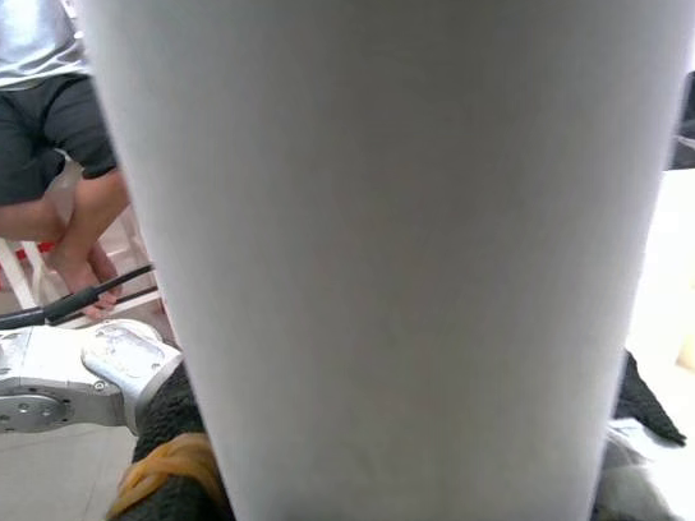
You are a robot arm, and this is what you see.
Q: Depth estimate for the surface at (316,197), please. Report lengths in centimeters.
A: It's 4.5 centimeters away.
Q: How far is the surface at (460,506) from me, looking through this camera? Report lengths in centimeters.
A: That's 6.4 centimeters.
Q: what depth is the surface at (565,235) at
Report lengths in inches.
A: Depth: 1.9 inches.
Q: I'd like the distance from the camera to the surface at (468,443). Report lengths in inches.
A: 2.3 inches from the camera.
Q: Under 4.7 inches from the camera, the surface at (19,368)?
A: no
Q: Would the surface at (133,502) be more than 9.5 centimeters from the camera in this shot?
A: no
